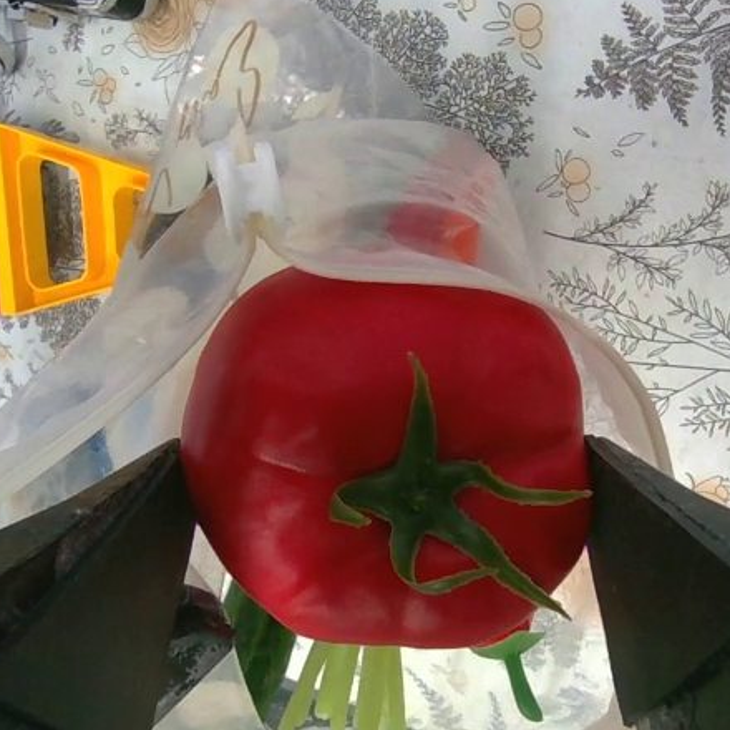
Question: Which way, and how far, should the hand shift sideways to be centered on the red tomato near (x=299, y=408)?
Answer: 0.014 m left

